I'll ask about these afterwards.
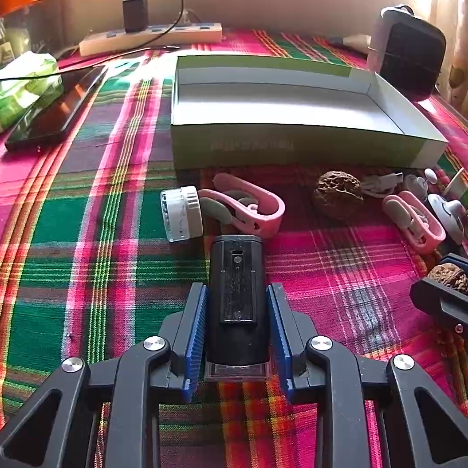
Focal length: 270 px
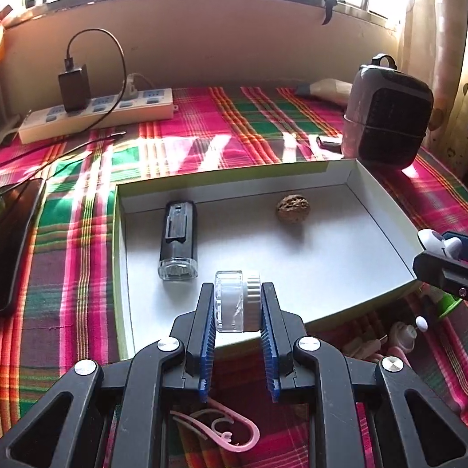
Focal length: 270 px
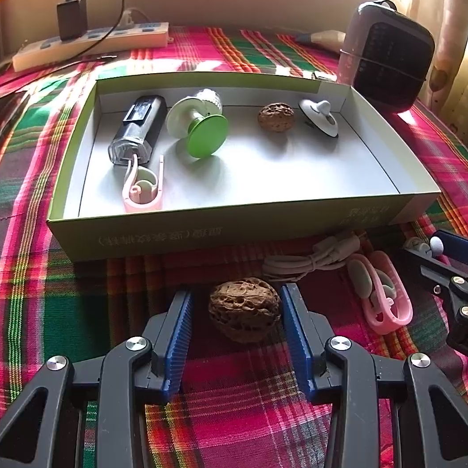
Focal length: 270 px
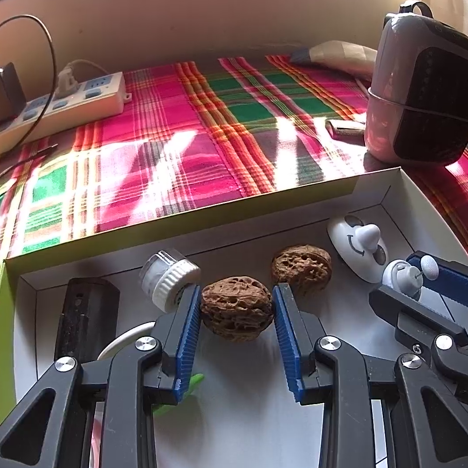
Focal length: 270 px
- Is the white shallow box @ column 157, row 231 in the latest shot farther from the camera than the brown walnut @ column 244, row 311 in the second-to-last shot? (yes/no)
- yes
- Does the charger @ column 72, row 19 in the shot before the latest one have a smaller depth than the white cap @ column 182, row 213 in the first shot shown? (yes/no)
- no
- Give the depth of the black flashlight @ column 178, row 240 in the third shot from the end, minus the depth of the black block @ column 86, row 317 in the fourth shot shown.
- 8.8 cm
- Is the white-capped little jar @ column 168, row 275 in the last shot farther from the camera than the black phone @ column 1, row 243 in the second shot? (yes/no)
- no
